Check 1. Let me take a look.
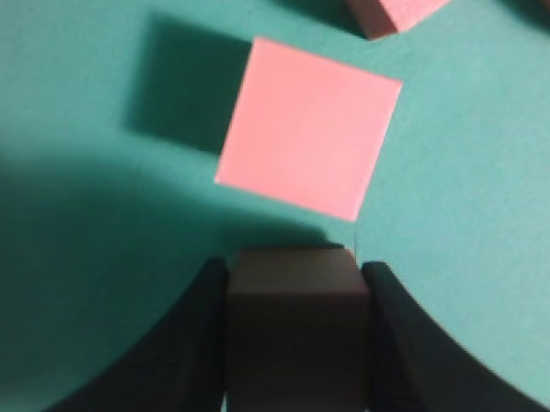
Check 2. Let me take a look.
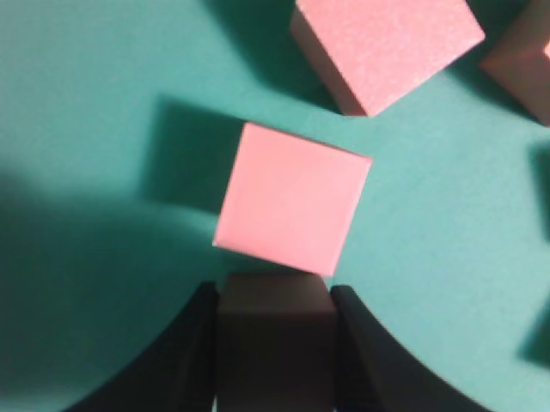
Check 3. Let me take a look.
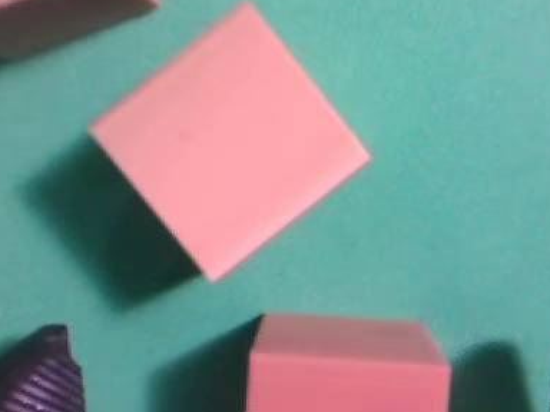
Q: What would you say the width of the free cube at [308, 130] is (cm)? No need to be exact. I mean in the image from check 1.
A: Around 3cm across.
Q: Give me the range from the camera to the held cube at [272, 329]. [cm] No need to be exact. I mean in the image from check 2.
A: Somewhere near 10cm.
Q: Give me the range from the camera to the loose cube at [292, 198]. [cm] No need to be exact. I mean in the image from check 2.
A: It's 10cm away.
